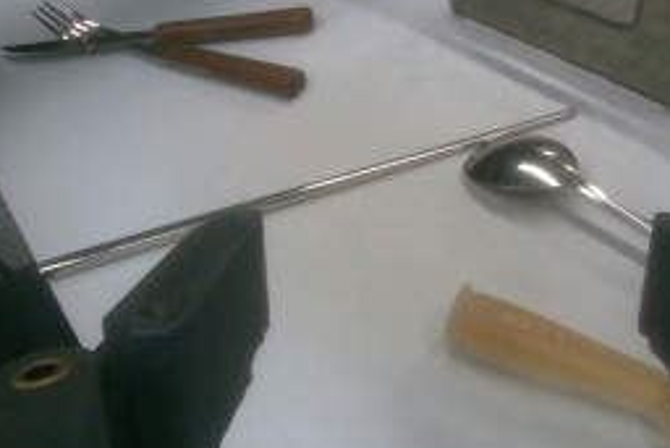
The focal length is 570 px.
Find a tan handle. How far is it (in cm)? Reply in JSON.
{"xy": [498, 331], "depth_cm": 18.0}
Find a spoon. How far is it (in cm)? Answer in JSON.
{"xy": [519, 166], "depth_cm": 23.2}
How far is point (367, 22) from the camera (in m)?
0.331
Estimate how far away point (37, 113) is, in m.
0.319
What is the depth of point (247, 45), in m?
0.334
